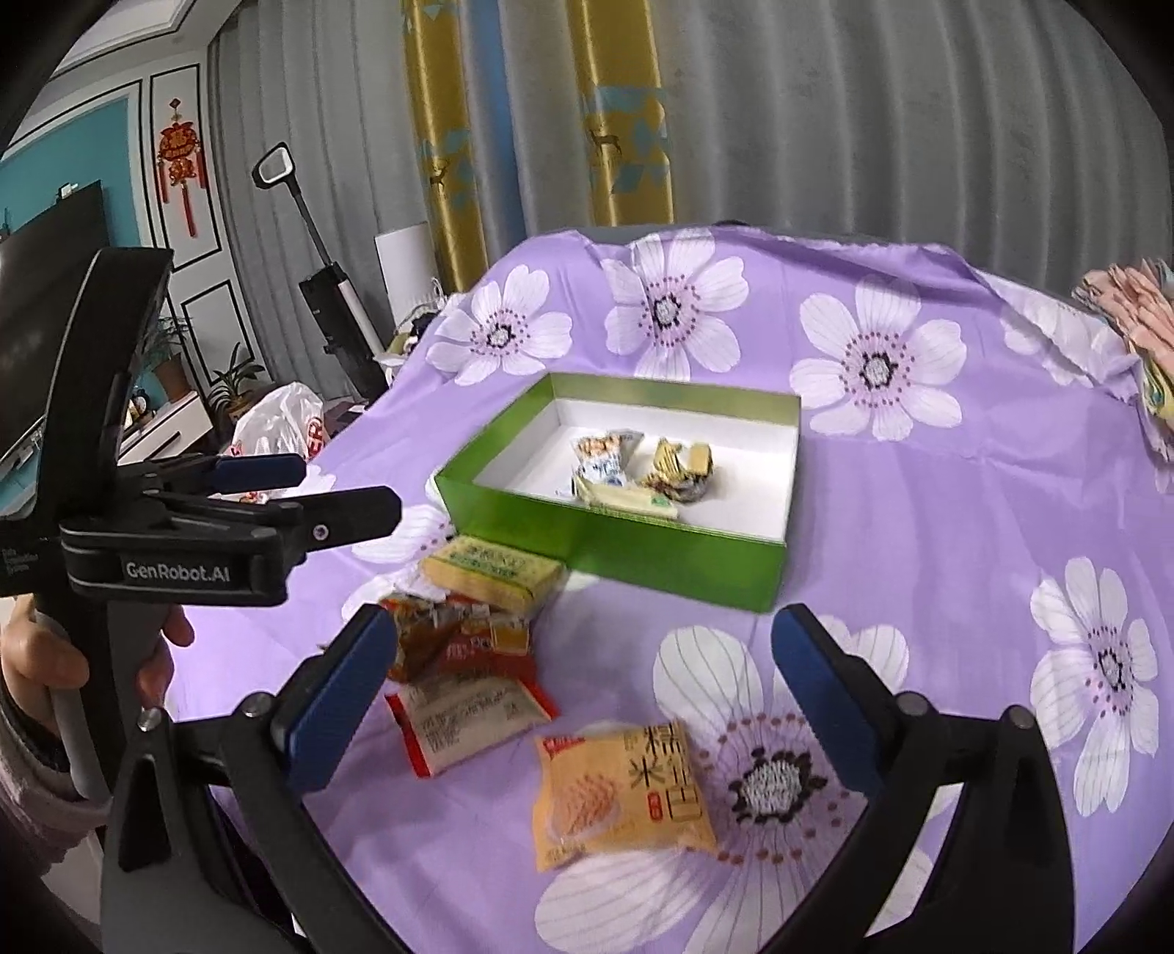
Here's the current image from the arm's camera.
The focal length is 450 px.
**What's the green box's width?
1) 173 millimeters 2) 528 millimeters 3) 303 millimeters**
3) 303 millimeters

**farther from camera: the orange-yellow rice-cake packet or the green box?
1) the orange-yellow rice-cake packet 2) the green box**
2) the green box

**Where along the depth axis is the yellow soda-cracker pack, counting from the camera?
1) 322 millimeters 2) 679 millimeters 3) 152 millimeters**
1) 322 millimeters

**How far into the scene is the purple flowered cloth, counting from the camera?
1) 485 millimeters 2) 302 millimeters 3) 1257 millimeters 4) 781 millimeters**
2) 302 millimeters

